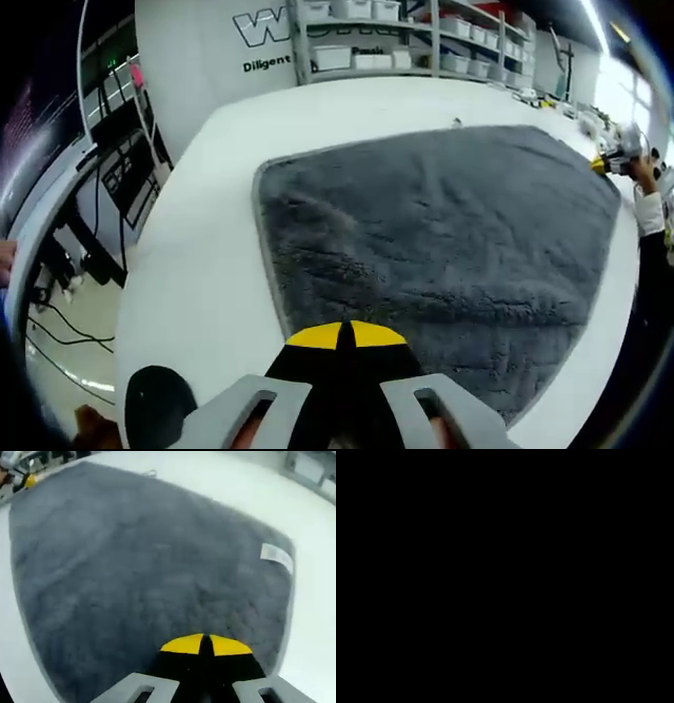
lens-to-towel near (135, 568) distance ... 15.7 cm.
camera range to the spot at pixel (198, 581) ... 15.0 cm.
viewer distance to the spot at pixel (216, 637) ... 10.5 cm.
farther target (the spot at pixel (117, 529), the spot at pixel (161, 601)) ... The spot at pixel (117, 529).
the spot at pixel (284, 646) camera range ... 10.6 cm.
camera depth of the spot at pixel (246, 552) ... 17.8 cm.
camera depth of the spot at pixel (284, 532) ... 22.2 cm.
